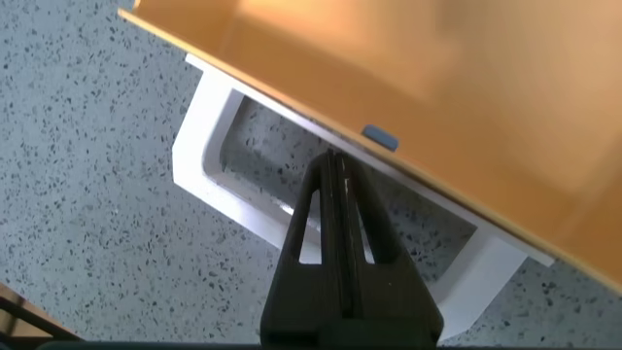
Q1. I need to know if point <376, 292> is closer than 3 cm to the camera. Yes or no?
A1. No.

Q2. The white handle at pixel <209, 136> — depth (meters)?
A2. 0.137 m, roughly.

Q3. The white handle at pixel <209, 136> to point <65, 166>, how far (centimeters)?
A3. About 12.6 cm apart.

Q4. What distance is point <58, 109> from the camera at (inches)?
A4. That's 7.6 in.

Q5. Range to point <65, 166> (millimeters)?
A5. Estimated at 197 mm.

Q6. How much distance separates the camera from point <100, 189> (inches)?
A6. Looks like 7.6 in.

